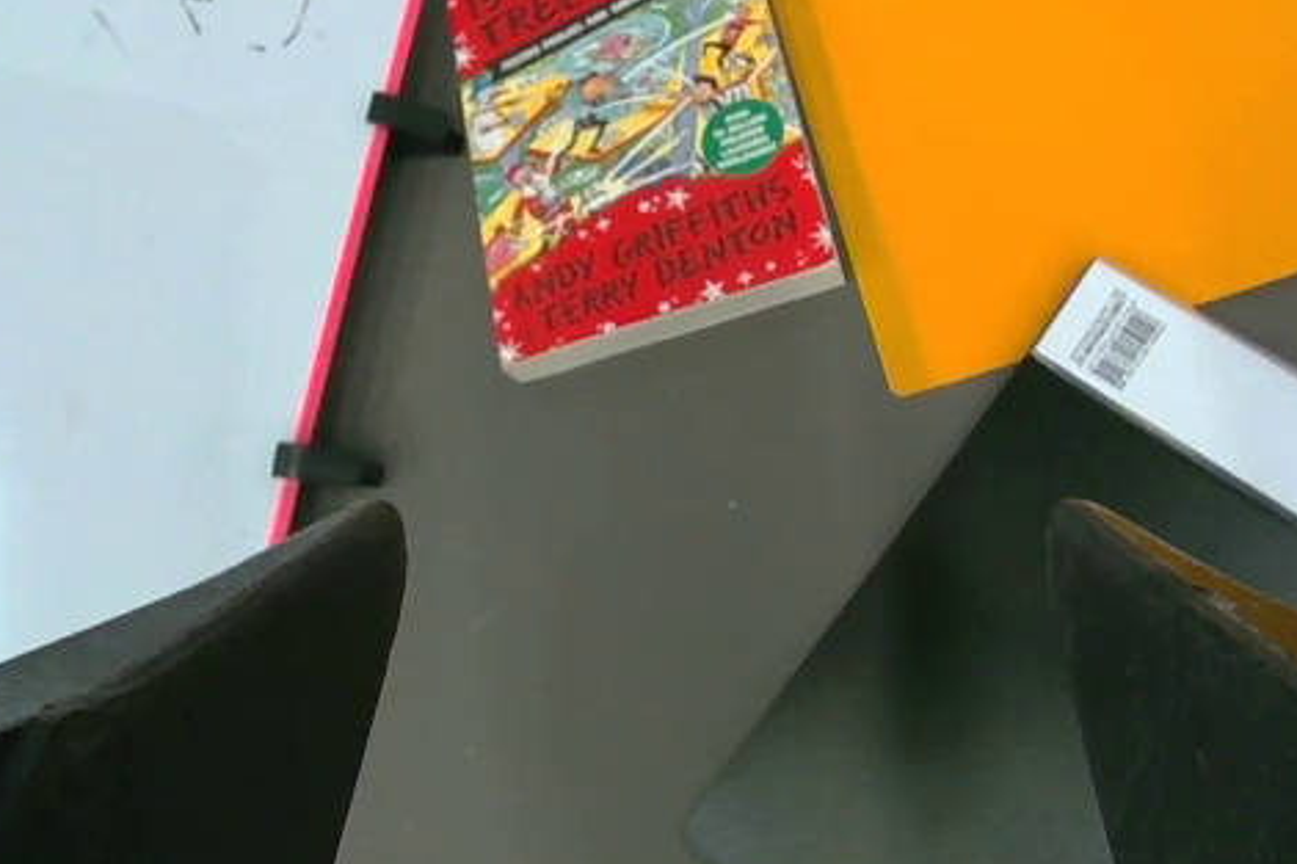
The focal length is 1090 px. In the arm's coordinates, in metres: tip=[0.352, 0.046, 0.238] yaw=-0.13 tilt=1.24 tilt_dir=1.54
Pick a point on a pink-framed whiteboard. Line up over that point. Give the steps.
Pink-framed whiteboard: pixel (147, 1)
Spot straight below the gripper: (906, 669)
Gap right in the image ≈ -0.264 m
Gap up in the image ≈ 0.240 m
Image right, in the arm's axes = (cos(yaw), sin(yaw)) = (cos(-0.13), sin(-0.13)) = (0.992, -0.130)
Image up, in the arm's axes = (-sin(yaw), cos(yaw)) = (0.130, 0.992)
Move = gap right × image right + gap up × image up = -0.264 × (0.992, -0.130) + 0.240 × (0.130, 0.992) = (-0.231, 0.272) m
Goal = tip + move = (0.352, 0.046) + (-0.231, 0.272) = (0.121, 0.318) m
Distance to move = √((-0.231)² + 0.272²) = 0.357 m
Already lined up (within 0.02 m)? 0.357 ≥ 0.02, so no
